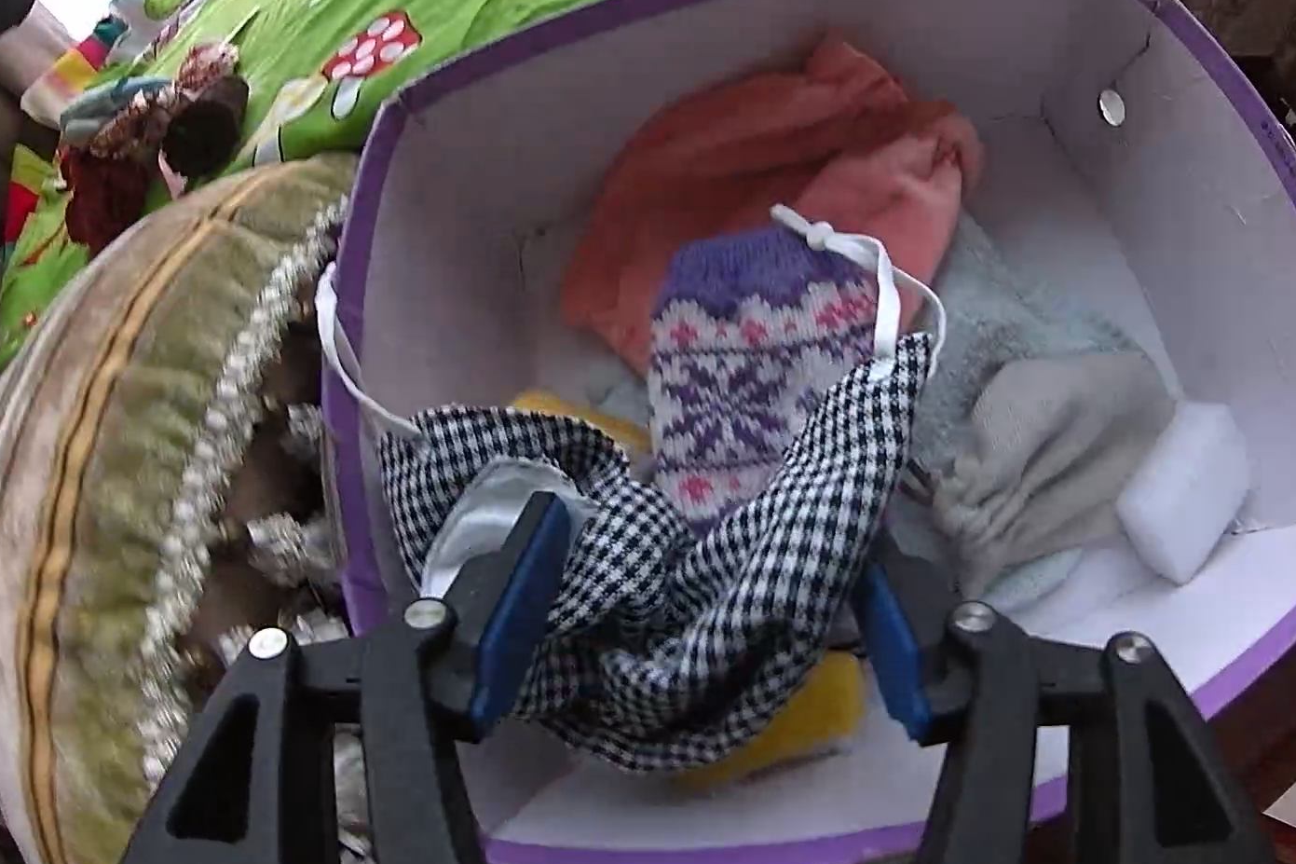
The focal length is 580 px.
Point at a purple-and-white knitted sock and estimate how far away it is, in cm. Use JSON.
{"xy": [764, 322], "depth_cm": 17.6}
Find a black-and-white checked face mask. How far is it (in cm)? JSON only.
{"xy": [681, 637], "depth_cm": 10.2}
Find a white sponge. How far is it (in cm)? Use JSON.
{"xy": [1178, 532], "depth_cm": 15.3}
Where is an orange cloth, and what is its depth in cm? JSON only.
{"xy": [831, 141], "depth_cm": 20.7}
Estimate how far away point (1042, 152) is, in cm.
24.4
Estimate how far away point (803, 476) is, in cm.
10.7
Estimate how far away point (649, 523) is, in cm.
12.0
